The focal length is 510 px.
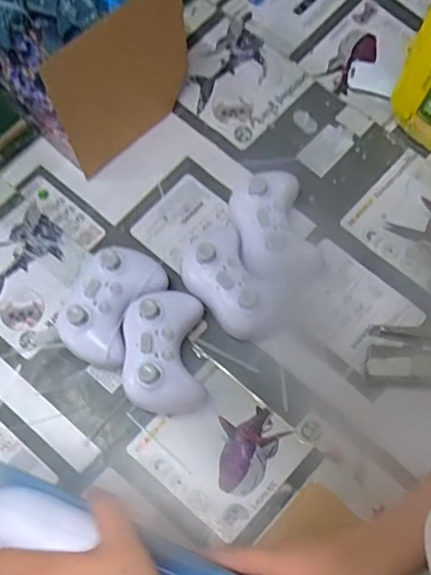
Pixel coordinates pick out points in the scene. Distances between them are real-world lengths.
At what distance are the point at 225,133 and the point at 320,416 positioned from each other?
0.323m

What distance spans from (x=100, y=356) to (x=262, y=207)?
20.6 cm

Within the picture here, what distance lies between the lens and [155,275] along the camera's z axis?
1.657 feet

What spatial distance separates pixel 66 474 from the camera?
0.448 m

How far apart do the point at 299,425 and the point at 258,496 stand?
77mm

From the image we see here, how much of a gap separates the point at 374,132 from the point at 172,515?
17.77 inches

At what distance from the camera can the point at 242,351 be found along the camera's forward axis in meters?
0.491

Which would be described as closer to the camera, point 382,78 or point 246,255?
point 246,255

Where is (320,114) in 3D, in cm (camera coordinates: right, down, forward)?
(11.6, -17.4, 61.1)

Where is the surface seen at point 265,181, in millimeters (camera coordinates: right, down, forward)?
(48, -90, 521)

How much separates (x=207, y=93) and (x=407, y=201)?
24.7 cm

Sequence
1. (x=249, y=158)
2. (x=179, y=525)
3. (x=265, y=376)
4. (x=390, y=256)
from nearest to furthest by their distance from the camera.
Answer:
(x=179, y=525) → (x=265, y=376) → (x=390, y=256) → (x=249, y=158)

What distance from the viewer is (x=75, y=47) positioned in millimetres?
491

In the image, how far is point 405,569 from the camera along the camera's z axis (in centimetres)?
26.1

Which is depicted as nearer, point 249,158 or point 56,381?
point 56,381

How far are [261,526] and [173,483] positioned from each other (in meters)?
0.088

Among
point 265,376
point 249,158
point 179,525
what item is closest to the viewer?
point 179,525

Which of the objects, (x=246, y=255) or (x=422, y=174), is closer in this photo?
(x=246, y=255)

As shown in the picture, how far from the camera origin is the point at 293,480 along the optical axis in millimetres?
431

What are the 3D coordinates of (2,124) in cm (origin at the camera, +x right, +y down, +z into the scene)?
(-22.8, -16.2, 62.7)

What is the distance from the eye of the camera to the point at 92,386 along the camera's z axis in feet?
1.575

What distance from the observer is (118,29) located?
1.646ft

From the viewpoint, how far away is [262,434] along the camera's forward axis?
455 mm
